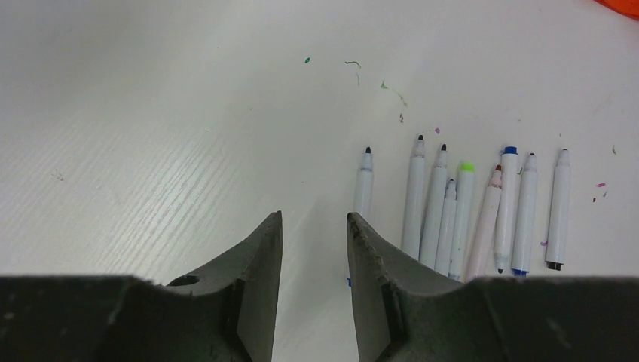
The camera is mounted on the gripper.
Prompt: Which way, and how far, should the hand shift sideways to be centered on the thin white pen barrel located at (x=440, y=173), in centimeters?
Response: 8.2 cm to the right

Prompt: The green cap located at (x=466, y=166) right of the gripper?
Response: Yes

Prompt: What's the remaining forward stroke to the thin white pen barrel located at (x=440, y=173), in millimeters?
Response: About 57 mm

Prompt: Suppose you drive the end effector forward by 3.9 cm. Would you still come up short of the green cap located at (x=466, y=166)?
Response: Yes

